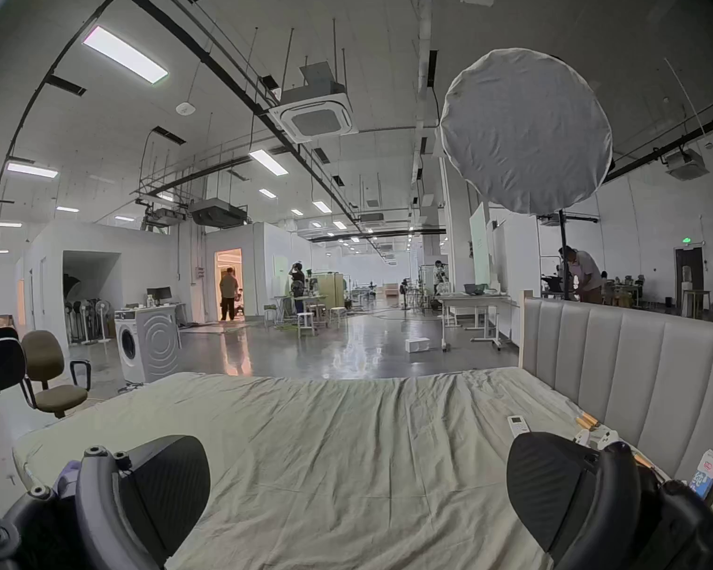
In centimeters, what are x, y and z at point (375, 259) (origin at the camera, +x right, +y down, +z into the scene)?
(56.4, -78.6, 811.7)

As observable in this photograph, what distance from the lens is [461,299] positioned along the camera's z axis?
10.949ft

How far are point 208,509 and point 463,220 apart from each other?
6654 mm

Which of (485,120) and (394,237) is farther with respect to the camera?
(394,237)

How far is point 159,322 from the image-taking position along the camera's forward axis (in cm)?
239.6

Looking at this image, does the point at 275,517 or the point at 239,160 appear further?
the point at 239,160

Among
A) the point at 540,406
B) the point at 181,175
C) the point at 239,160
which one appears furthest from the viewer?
the point at 181,175

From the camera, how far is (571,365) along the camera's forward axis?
0.706 m

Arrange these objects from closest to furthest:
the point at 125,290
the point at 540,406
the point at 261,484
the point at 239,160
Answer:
the point at 261,484, the point at 540,406, the point at 239,160, the point at 125,290

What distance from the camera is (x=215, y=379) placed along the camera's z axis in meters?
1.242

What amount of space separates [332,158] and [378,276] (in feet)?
13.128

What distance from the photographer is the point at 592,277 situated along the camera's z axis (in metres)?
2.974

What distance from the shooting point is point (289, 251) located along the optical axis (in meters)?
8.358

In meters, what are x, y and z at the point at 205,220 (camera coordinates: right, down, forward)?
(-4.386, -1.977, 6.889)

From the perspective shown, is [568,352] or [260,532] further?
[568,352]

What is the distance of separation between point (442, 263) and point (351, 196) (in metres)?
3.868

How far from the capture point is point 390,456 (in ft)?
1.917

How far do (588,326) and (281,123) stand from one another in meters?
3.966

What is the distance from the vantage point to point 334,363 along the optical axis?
10.712 ft

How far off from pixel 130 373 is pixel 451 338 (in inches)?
179.36

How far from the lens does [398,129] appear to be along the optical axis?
249.43 inches

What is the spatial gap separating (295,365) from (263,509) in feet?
9.640

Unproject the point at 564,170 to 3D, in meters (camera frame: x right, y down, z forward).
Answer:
(0.939, -0.548, 0.906)
